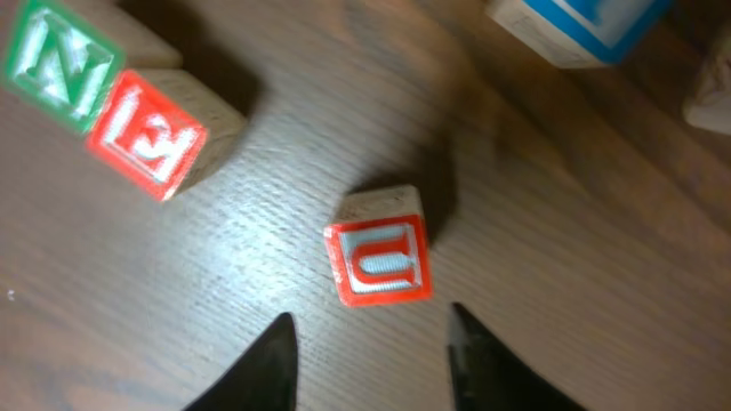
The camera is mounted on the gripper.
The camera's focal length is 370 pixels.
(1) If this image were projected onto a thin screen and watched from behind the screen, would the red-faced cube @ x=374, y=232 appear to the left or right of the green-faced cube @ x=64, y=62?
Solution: Left.
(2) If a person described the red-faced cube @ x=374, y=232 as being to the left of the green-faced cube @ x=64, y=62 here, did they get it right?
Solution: No.
